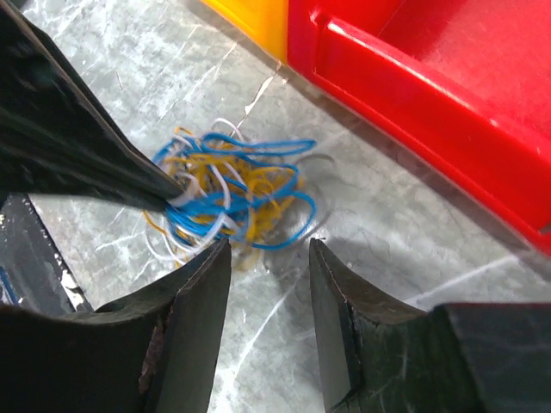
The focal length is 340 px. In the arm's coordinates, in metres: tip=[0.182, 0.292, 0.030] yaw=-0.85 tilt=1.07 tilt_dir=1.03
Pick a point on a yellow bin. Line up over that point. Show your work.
Yellow bin: at (261, 19)
Spot straight below the gripper: (287, 246)
Gap right in the picture ≈ 0.011 m (measured in the arm's xy plane; from this camera angle, the point appears left of the landing spot)
Gap up in the picture ≈ 0.087 m
Picture right, in the arm's axes = (cos(yaw), sin(yaw)) = (cos(-0.85), sin(-0.85)) = (0.660, -0.751)
Picture up, in the arm's axes = (-sin(yaw), cos(yaw)) = (0.751, 0.660)
Move = gap right × picture right + gap up × picture up = 0.011 × (0.660, -0.751) + 0.087 × (0.751, 0.660) = (0.073, 0.049) m
New position = tip + move = (0.182, 0.292) + (0.073, 0.049) = (0.255, 0.341) m
Length of the move = √(0.073² + 0.049²) = 0.088 m
Lined up already (within 0.02 m)? 0.088 ≥ 0.02, so no
